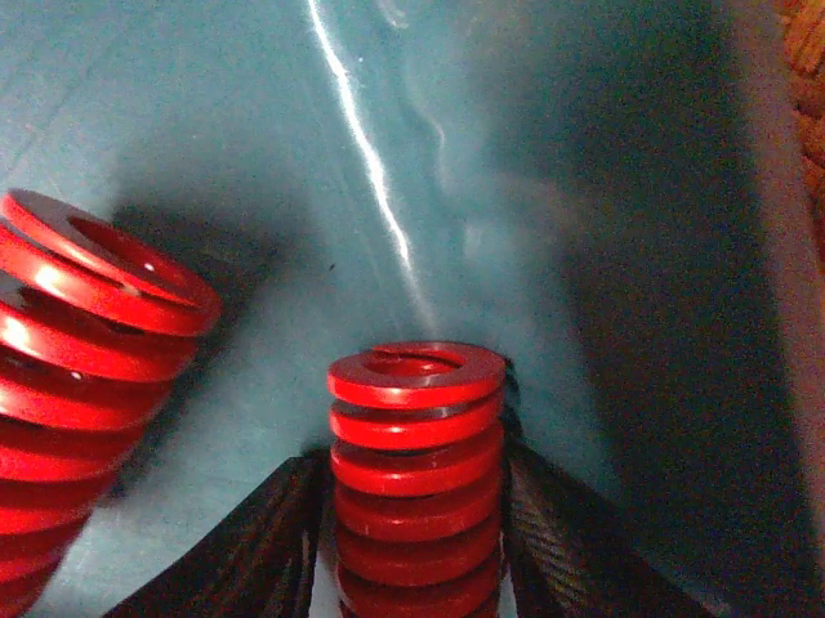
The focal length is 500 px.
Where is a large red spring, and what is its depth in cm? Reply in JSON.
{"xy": [415, 475], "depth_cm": 7.2}
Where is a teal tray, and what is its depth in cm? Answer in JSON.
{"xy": [388, 155], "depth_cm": 8.7}
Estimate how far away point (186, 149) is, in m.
0.082
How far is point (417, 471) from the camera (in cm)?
7.3
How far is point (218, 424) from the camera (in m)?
0.090
